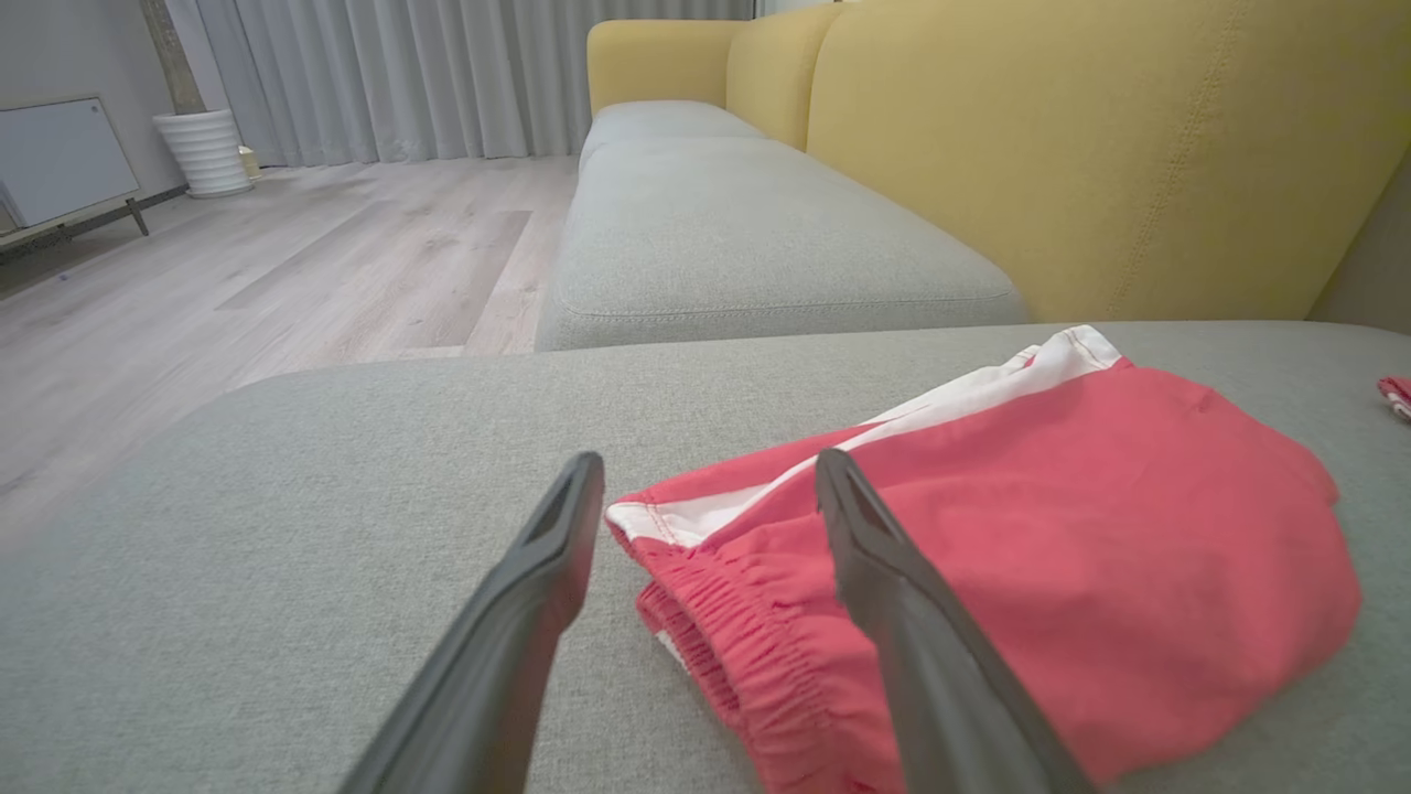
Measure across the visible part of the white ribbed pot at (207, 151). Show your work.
True span ~ 27.2 cm
Edges: (177, 160), (238, 143)
Apparent span = sqrt((238 - 177)**2 + (160 - 143)**2) = 63 px
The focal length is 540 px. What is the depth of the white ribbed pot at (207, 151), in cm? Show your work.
Depth = focal length * true span / apparent span = 540 * 27.2 / 63 = 233.1 cm
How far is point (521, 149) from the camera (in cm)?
330.0
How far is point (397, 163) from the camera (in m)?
3.177
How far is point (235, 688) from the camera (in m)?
0.177
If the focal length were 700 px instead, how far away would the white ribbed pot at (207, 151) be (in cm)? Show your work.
Depth = focal length * true span / apparent span = 700 * 27.2 / 63 = 302.2 cm
